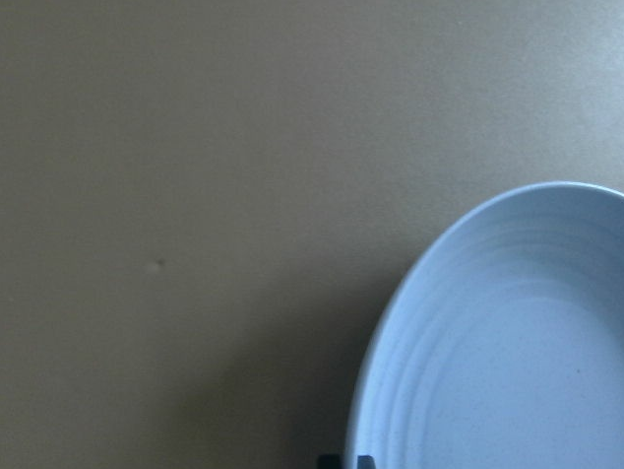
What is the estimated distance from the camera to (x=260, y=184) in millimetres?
182

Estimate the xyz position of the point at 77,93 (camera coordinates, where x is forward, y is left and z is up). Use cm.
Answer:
(16.8, 8.6, 5.2)

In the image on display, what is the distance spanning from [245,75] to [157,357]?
11.5cm

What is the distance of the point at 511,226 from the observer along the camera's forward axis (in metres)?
0.18

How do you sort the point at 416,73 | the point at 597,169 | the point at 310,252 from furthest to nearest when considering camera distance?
the point at 597,169
the point at 416,73
the point at 310,252

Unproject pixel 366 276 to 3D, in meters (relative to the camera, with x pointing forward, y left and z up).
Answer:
(0.189, -0.023, -0.017)

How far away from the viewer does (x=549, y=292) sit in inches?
7.80

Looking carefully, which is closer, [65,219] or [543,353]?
[65,219]

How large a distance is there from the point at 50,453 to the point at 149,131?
0.12 metres

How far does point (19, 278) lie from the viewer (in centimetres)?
15.4

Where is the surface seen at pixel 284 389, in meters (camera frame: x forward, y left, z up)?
(0.173, 0.010, -0.059)

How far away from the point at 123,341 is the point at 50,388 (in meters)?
0.03

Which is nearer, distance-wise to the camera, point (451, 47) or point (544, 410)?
point (544, 410)

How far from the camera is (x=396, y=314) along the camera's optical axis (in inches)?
6.50

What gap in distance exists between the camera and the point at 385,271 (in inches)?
7.56

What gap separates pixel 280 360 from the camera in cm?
17.4

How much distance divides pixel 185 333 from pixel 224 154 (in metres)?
0.07

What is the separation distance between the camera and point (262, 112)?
187 millimetres

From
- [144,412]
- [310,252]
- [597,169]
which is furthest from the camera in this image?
[597,169]

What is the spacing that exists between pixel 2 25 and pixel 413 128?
0.542ft

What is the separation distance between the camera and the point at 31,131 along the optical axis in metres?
0.16

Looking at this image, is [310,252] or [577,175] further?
[577,175]

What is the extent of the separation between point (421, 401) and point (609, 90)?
0.20 meters
